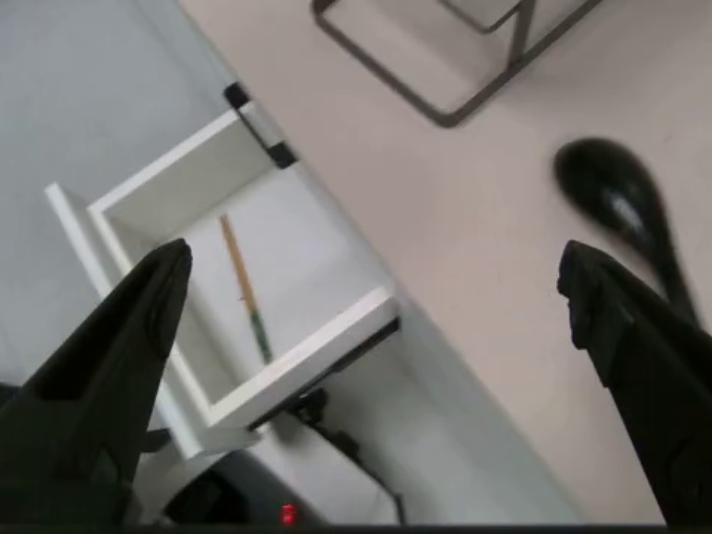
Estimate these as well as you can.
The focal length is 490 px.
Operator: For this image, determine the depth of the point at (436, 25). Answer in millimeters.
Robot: 287
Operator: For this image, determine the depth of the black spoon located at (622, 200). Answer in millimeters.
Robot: 229
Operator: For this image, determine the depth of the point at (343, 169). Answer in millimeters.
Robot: 271
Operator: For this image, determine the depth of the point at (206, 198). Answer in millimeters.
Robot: 714
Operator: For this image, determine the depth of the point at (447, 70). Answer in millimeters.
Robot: 277
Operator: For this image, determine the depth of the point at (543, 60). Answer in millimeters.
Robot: 280
